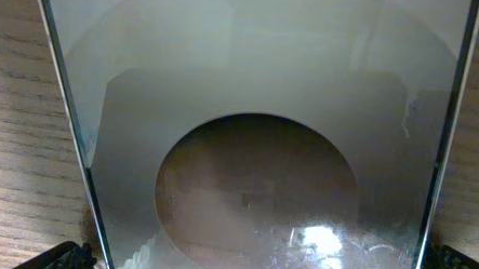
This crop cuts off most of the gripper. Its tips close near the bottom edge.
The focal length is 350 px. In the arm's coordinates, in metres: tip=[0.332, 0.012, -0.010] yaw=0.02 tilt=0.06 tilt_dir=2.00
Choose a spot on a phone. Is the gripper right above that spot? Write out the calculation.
Phone: pixel (262, 65)
Going straight down, the gripper lands at: (253, 263)
Offset right in the picture ~ 0.002 m
Offset up in the picture ~ 0.056 m
Picture right, in the arm's axes = (cos(yaw), sin(yaw)) = (cos(0.02), sin(0.02)) = (1.000, 0.020)
Picture up, in the arm's axes = (-sin(yaw), cos(yaw)) = (-0.020, 1.000)
Move = offset right * picture right + offset up * picture up = 0.002 * (1.000, 0.020) + 0.056 * (-0.020, 1.000) = (0.001, 0.056) m
Target = tip + move = (0.332, 0.012) + (0.001, 0.056) = (0.333, 0.068) m
Length of the move = sqrt(0.001**2 + 0.056**2) = 0.056 m
Lined up (within 0.02 m)? 0.056 >= 0.02, so no
